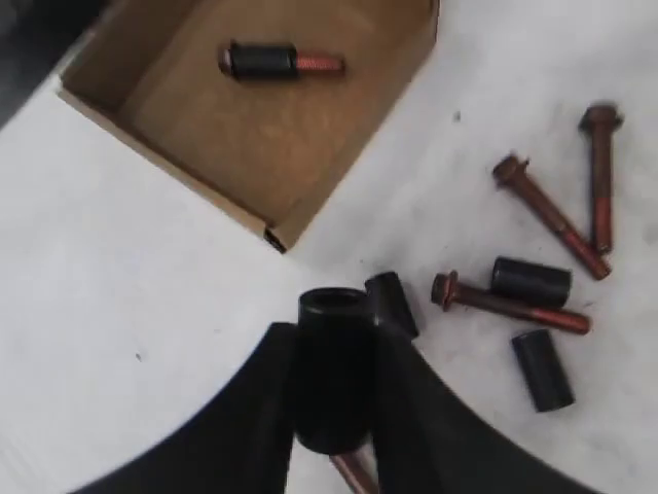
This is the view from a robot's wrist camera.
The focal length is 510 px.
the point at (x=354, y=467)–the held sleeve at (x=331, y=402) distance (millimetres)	156
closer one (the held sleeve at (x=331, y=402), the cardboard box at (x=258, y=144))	held sleeve
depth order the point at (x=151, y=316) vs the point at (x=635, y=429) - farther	point at (x=151, y=316)
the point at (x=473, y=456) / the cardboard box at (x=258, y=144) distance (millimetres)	256
